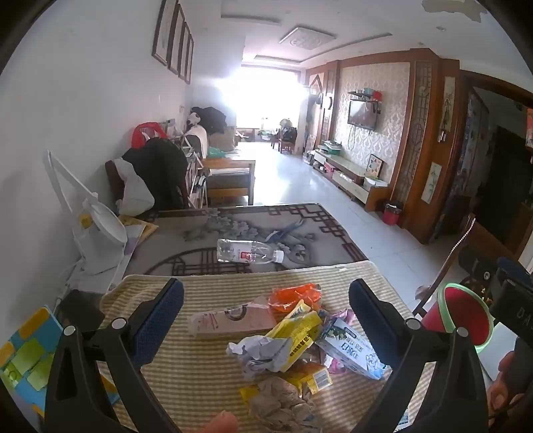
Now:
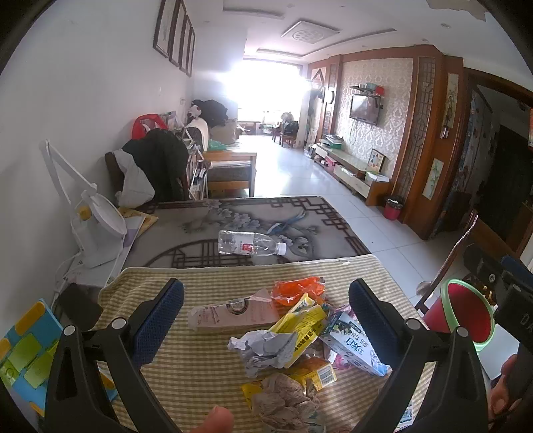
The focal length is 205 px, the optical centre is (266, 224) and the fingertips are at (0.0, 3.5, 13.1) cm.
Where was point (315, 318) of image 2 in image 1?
[311, 324]
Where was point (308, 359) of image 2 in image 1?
[305, 363]
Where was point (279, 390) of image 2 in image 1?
[275, 393]
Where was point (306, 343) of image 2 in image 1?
[302, 348]
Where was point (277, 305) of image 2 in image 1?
[275, 312]
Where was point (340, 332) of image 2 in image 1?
[335, 337]
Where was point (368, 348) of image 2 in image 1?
[364, 353]
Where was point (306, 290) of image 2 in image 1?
[303, 297]
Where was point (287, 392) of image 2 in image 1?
[283, 394]
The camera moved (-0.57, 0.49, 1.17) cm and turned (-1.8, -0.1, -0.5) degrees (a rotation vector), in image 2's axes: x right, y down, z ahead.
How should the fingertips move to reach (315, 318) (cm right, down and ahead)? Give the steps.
In image 1: (311, 324)
Lens distortion: too large to triangulate
Depth by eye ≈ 29.3 cm
Right of the camera ≈ 7.8 cm
Down from the camera ≈ 14.9 cm
Offset = (right, down, depth) - fingertips = (7.8, 14.9, 29.3) - (0.0, 3.5, 13.1) = (7.8, 11.4, 16.2) cm
Is that point where the fingertips would close? no
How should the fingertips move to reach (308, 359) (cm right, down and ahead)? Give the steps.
In image 1: (305, 363)
Lens distortion: too large to triangulate
Depth by eye ≈ 27.5 cm
Right of the camera ≈ 6.8 cm
Down from the camera ≈ 21.9 cm
Offset = (right, down, depth) - fingertips = (6.8, 21.9, 27.5) - (0.0, 3.5, 13.1) = (6.8, 18.4, 14.4) cm
Is that point where the fingertips would close? no
